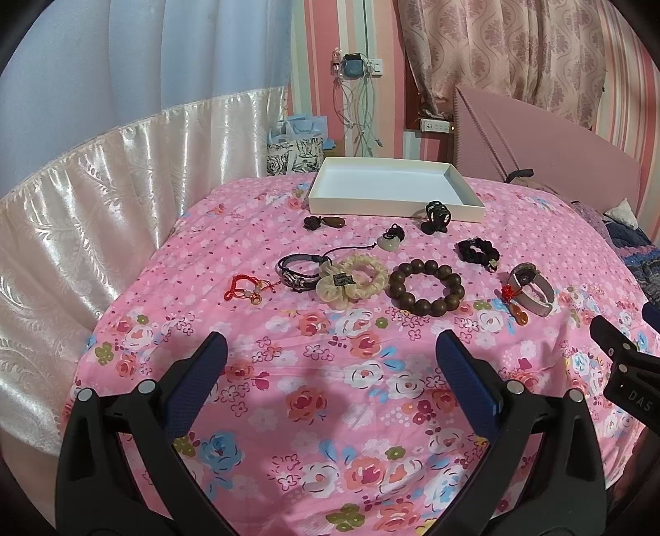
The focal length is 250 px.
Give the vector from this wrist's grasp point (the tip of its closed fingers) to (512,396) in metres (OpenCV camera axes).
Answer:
(0.057, 0.007, -0.075)

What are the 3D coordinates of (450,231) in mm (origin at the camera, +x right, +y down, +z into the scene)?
(205, -54, 399)

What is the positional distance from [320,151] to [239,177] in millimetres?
323

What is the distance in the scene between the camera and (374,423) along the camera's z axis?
7.13 inches

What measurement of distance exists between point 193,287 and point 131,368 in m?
0.14

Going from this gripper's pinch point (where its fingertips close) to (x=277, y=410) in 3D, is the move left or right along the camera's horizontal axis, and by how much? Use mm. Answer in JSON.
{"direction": "left", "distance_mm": 46}

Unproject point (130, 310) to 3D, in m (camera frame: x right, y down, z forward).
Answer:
(-0.269, 0.064, 0.263)

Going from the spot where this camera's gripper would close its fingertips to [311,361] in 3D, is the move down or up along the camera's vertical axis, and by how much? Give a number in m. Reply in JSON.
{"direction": "down", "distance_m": 0.060}

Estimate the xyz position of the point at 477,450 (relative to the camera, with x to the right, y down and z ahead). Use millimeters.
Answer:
(126, 160, 144)

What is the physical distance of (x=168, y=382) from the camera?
0.216 ft

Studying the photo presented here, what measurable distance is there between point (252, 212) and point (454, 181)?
462 mm

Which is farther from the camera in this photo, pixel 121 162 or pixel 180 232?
pixel 180 232

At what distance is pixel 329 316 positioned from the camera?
0.28 meters

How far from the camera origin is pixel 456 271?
0.32 metres

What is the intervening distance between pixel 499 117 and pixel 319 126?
890 mm

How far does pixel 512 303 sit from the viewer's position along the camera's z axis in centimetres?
25.7

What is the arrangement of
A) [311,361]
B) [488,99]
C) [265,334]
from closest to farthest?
1. [311,361]
2. [265,334]
3. [488,99]

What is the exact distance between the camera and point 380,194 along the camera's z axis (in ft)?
1.67

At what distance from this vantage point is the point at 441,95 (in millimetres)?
971

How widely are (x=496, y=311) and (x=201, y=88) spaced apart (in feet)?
2.26

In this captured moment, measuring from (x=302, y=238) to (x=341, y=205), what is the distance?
0.10 m

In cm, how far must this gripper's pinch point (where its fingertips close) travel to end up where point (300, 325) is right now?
14.7

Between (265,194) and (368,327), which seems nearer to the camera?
(368,327)

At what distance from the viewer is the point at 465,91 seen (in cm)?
85.3

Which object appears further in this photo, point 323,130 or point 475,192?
point 323,130

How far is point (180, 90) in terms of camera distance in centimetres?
37.1

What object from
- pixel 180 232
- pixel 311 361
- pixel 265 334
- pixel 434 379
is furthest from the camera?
pixel 180 232
